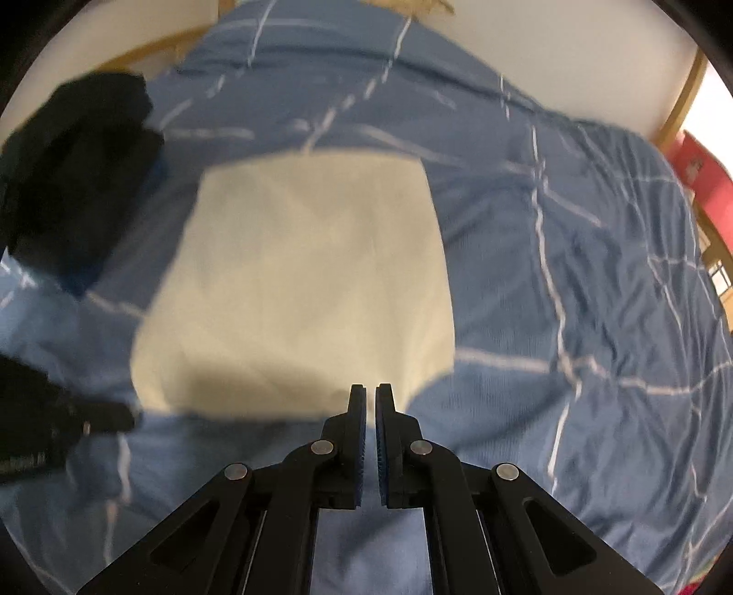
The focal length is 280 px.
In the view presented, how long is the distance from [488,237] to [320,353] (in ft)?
0.73

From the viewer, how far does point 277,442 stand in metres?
0.16

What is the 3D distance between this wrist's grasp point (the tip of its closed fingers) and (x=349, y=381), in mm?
47

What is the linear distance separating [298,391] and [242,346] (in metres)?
0.04

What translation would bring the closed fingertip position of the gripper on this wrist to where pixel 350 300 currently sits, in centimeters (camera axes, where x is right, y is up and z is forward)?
(-1.5, 4.6, 6.0)

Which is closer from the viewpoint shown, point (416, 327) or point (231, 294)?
point (231, 294)

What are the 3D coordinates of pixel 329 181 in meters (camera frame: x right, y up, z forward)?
(-0.035, 0.113, 0.220)

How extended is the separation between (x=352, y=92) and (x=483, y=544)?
0.54 meters

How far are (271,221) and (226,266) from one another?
49mm

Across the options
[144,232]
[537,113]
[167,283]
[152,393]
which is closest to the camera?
[152,393]

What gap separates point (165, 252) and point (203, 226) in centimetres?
6.0

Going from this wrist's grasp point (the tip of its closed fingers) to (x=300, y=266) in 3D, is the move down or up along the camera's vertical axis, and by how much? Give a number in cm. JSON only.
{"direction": "up", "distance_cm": 7.0}

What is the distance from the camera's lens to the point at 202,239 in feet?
0.61

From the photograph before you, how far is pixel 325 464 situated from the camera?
0.07 meters

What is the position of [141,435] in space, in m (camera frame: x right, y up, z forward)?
(-0.158, -0.084, 0.133)

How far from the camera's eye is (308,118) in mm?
302

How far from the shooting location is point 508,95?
562 mm

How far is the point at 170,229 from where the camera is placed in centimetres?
21.6

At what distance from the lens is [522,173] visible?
0.31 meters

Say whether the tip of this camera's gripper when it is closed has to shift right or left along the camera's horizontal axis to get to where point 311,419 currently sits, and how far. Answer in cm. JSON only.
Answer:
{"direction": "left", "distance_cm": 3.9}

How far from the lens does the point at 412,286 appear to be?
20.4 centimetres

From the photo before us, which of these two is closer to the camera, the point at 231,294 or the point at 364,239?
the point at 231,294

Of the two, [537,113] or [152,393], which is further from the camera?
[537,113]

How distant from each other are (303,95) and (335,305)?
395mm

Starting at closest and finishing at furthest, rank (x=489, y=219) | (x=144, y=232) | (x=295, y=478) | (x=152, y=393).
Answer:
(x=295, y=478), (x=152, y=393), (x=144, y=232), (x=489, y=219)

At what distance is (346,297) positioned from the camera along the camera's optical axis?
0.19 m

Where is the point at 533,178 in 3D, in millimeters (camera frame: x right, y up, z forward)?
(223, 187, 306)
